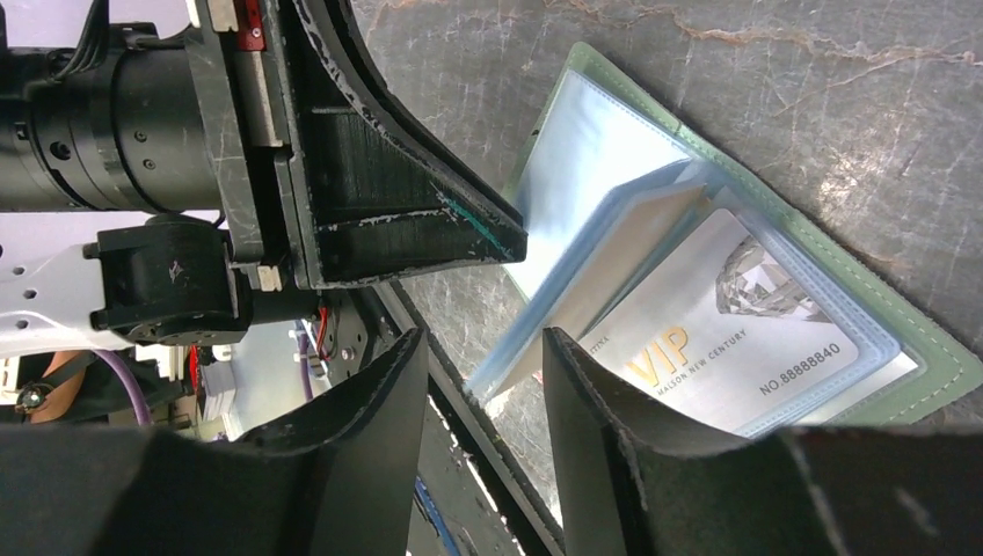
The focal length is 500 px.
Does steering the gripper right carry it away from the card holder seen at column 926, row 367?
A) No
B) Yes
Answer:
A) No
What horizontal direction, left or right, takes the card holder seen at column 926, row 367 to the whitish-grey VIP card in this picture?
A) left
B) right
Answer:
A) left
